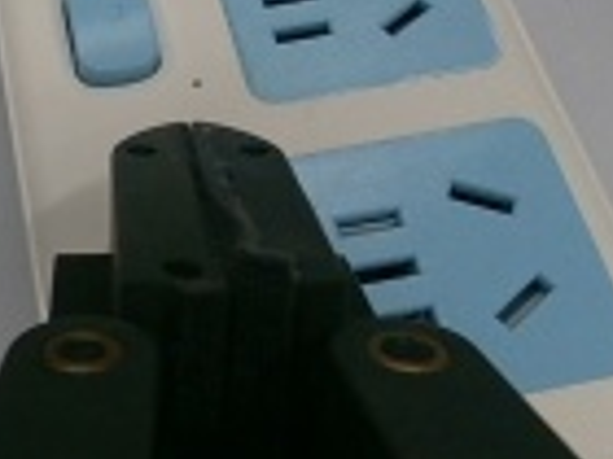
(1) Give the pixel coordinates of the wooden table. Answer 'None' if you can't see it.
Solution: None
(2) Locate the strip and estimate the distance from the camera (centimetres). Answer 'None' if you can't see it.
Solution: (558, 115), 12.8 cm
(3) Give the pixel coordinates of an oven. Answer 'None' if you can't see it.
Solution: None
